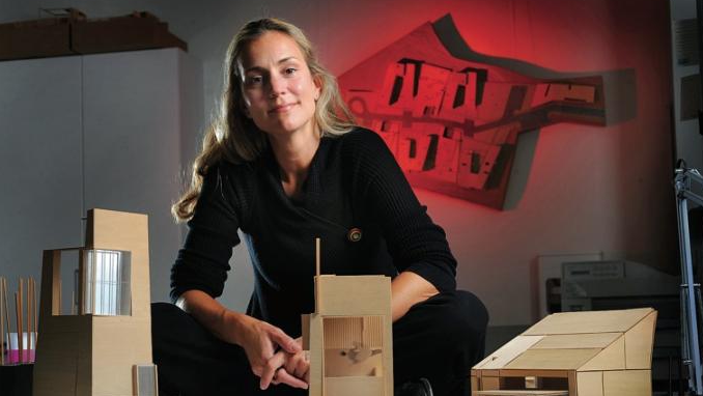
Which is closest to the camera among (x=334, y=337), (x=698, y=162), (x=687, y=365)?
(x=334, y=337)

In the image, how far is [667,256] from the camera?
3517mm

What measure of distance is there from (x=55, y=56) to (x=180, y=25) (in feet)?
1.83

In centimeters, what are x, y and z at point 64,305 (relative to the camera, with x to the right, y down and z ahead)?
(-120, 45, 381)

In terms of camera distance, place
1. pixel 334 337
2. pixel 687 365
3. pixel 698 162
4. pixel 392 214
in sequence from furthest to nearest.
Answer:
1. pixel 698 162
2. pixel 687 365
3. pixel 392 214
4. pixel 334 337

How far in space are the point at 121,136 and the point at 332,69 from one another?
0.93 m

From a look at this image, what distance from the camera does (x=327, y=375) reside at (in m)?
1.24

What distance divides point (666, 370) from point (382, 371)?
2398 millimetres

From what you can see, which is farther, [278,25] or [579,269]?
[579,269]

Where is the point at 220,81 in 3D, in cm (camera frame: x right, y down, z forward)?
(-57, -51, 396)

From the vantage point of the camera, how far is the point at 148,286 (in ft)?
4.25

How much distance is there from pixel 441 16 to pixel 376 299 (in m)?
2.83

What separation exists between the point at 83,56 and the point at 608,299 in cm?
236

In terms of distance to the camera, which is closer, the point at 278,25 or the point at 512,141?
the point at 278,25

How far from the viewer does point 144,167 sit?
3811 mm

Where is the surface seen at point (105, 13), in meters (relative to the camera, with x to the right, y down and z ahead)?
(-1.14, -0.85, 4.22)

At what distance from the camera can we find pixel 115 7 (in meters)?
4.20

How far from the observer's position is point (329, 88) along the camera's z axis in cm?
184

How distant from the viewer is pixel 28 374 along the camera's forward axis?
4.67 feet

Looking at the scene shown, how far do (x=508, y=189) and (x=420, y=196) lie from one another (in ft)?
1.18

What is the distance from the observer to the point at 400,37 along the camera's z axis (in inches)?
152

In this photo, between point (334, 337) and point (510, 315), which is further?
point (510, 315)

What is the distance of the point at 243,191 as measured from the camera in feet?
5.83
